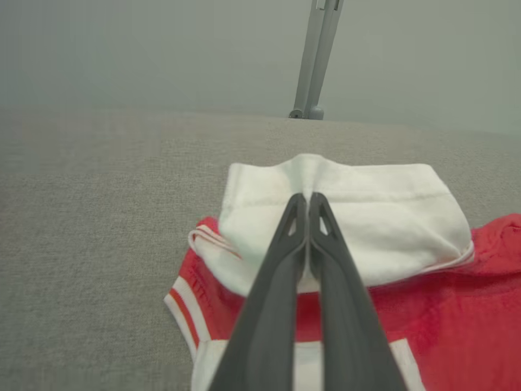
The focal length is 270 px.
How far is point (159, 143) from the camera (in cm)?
27.6
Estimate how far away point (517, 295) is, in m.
0.208
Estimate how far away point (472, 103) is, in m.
0.802
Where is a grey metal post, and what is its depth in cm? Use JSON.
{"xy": [316, 55], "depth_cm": 61.6}
